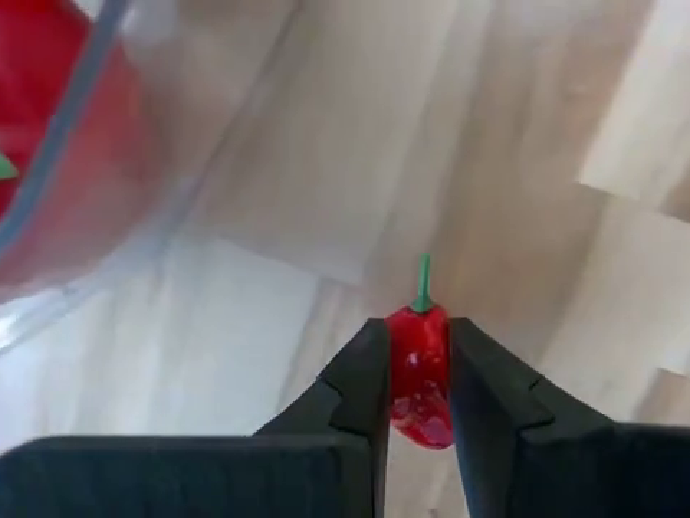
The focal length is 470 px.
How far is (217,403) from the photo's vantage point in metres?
0.140

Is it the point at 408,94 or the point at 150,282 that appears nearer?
the point at 408,94

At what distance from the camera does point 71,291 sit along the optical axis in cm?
13.8

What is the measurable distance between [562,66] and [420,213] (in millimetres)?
47

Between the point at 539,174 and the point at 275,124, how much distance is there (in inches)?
2.63

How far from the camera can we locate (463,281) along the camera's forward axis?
0.120 m

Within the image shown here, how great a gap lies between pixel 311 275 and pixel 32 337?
0.289 ft

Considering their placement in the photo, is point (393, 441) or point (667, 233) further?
point (393, 441)

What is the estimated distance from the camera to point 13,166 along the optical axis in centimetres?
9.0

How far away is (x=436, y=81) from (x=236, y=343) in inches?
3.46

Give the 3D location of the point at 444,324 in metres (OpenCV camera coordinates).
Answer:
(0.023, 0.015, 0.103)

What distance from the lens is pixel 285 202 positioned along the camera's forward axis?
0.122 m

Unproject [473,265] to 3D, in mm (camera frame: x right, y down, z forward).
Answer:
(33, 2, 119)

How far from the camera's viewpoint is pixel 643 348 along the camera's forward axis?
117mm

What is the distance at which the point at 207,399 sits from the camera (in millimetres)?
140

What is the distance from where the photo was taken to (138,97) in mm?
121
